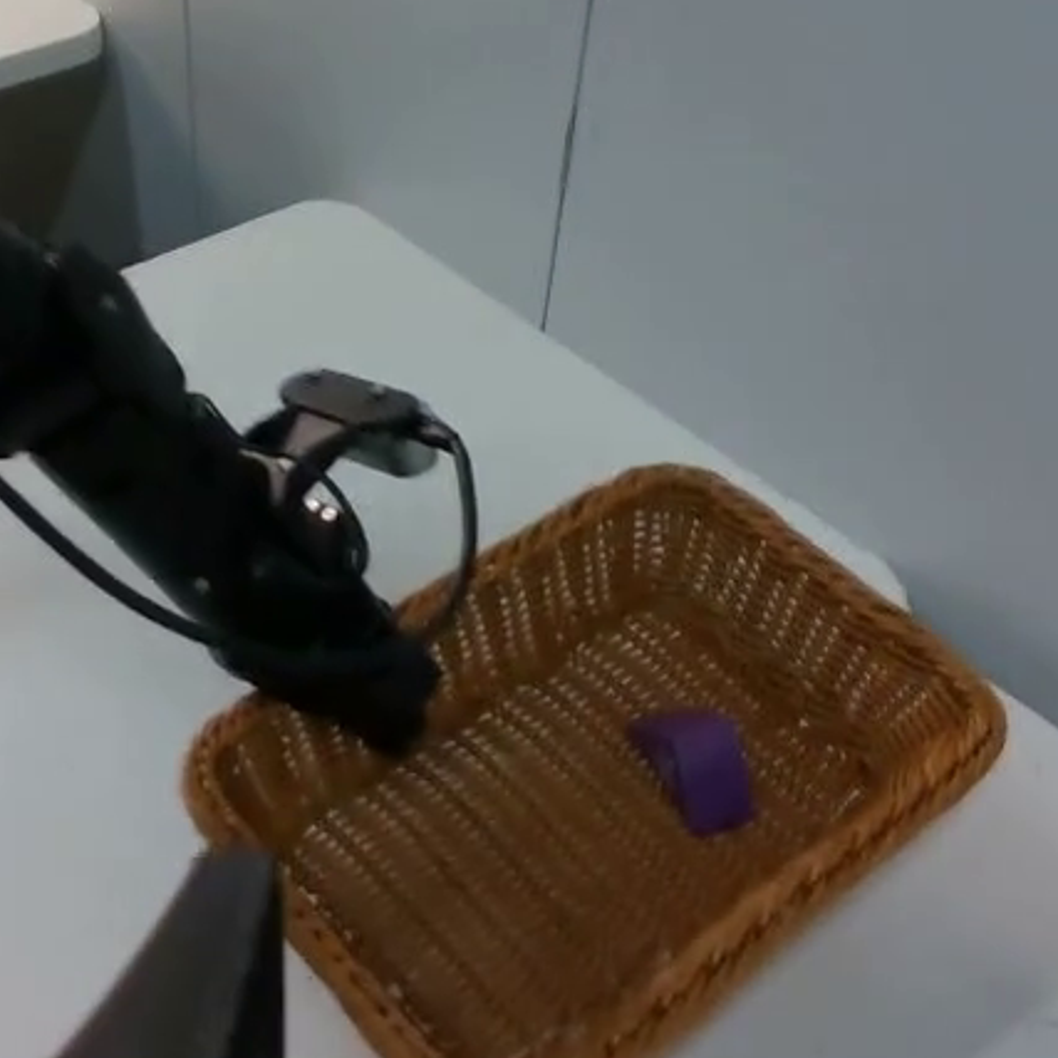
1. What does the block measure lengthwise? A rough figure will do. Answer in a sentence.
My estimate is 59 millimeters.
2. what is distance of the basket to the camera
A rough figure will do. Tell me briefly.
Somewhere near 684 millimeters.
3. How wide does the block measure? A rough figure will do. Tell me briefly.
About 39 millimeters.
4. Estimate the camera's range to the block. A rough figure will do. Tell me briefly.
664 millimeters from the camera.
